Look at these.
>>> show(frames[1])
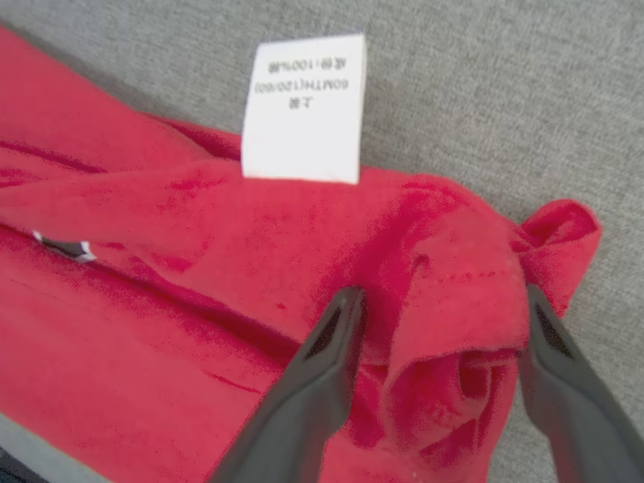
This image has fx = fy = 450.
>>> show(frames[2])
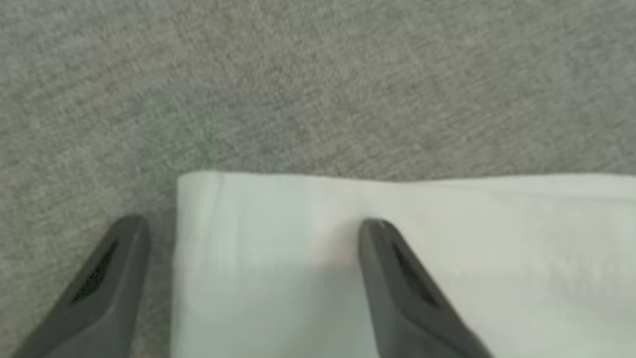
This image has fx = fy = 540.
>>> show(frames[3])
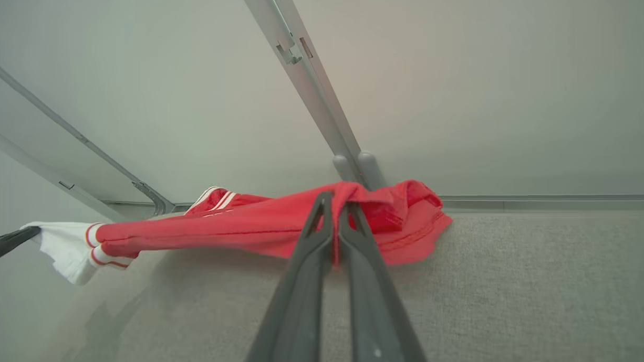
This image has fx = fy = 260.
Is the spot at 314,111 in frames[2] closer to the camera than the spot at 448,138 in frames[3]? Yes.
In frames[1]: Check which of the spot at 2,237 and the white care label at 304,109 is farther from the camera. spot at 2,237
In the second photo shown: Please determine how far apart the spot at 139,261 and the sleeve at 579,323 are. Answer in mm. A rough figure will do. 89
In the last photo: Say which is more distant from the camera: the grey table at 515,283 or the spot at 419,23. spot at 419,23
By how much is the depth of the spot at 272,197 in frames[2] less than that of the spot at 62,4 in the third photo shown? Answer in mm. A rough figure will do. 432
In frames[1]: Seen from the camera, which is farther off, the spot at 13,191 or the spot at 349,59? spot at 13,191
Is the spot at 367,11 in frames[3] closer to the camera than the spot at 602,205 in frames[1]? No.
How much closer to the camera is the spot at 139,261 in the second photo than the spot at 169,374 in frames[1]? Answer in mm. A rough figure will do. 64
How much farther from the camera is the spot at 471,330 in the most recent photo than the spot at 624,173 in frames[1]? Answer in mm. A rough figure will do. 89
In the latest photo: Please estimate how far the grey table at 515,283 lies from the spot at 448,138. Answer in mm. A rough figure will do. 330
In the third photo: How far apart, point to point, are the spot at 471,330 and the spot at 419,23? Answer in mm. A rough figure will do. 375
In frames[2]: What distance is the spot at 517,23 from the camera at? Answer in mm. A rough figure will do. 127
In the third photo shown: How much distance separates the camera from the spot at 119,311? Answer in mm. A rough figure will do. 379
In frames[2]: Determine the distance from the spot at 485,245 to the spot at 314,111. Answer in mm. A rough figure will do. 44
